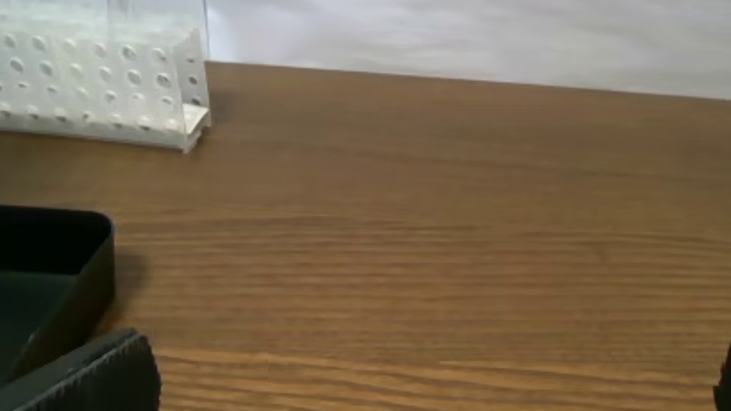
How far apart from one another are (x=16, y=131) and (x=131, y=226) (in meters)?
0.175

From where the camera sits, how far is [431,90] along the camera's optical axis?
599 millimetres

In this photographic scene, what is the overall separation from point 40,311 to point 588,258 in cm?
33.0

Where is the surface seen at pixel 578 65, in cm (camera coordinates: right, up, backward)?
(23.1, 15.2, -60.6)

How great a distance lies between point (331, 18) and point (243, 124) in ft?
0.499

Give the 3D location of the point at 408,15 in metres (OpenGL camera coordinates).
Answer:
(0.045, 0.193, -0.587)

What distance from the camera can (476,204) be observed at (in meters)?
0.434

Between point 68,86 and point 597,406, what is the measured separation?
433 mm

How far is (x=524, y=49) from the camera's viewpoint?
600 millimetres

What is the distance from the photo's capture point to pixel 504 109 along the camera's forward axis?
56.9cm

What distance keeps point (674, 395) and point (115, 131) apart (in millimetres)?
438

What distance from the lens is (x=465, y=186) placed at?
17.80 inches

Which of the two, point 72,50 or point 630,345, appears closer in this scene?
point 630,345

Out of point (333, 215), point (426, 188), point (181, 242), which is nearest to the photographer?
point (181, 242)

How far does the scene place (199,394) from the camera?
296mm

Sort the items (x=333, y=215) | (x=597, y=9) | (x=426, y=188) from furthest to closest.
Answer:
(x=597, y=9), (x=426, y=188), (x=333, y=215)

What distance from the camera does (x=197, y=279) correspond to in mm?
363

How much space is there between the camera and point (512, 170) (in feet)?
1.555

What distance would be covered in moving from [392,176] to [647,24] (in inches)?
13.26

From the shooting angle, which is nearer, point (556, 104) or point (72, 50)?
point (72, 50)

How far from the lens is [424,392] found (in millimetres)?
297

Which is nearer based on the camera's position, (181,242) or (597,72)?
(181,242)

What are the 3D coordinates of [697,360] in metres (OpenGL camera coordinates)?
(0.187, -0.087, -0.311)
